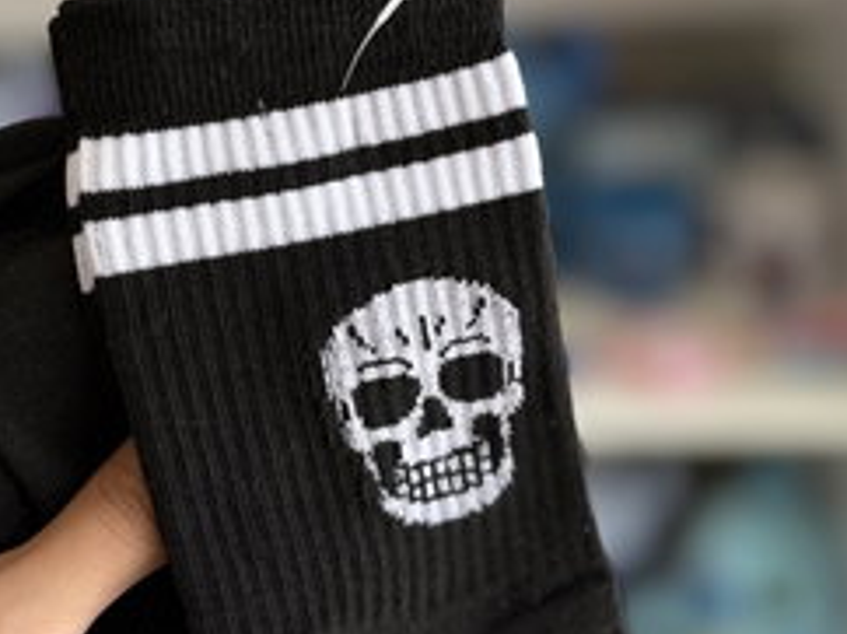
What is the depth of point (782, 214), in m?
0.97
